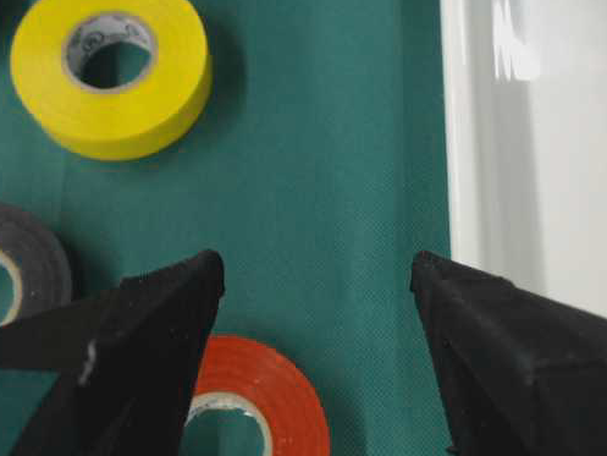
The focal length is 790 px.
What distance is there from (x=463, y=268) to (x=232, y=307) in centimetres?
16.5

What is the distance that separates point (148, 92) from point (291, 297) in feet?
0.307

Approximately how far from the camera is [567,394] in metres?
0.083

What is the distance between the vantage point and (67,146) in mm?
303

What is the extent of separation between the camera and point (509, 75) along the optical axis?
318 mm

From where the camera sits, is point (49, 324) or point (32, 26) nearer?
point (49, 324)

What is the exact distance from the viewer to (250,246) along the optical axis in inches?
11.78

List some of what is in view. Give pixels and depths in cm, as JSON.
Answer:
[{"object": "white case", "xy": [603, 121], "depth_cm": 31.1}, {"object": "orange roll", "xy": [292, 428], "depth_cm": 25.8}]

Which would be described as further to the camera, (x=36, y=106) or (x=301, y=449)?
(x=36, y=106)

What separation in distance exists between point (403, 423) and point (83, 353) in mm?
200

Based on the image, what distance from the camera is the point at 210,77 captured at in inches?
12.39

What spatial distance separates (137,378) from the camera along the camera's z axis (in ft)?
0.341

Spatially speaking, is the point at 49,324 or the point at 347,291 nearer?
the point at 49,324

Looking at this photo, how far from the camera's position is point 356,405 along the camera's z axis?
10.97 inches

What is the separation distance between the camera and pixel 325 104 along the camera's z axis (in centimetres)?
31.8

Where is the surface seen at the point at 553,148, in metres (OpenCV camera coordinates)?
(0.098, -0.031, 0.307)

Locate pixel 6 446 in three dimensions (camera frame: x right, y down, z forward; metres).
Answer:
(-0.029, 0.021, 0.077)

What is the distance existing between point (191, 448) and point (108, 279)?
0.069m
